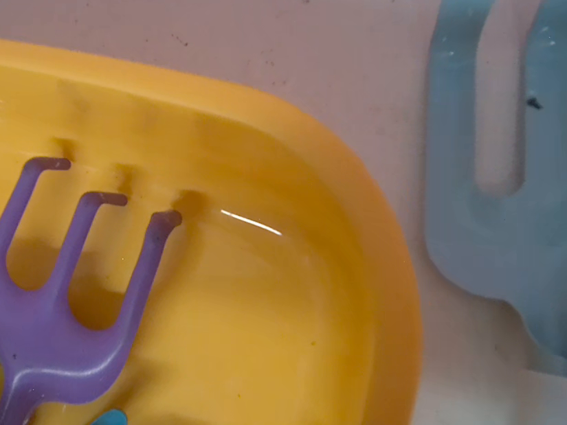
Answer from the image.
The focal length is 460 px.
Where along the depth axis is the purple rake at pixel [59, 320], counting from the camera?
Approximately 15.0 cm.
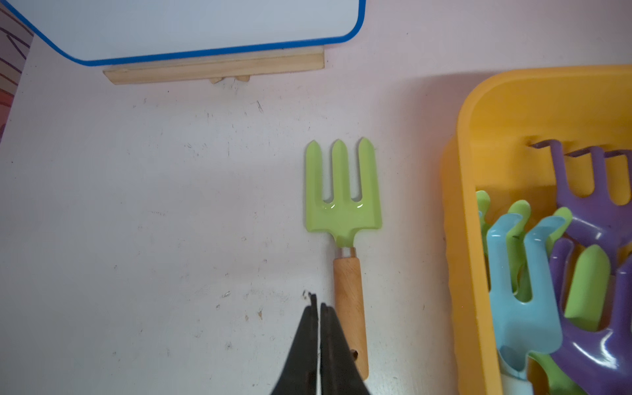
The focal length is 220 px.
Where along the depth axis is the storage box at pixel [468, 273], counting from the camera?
Approximately 13.7 cm.
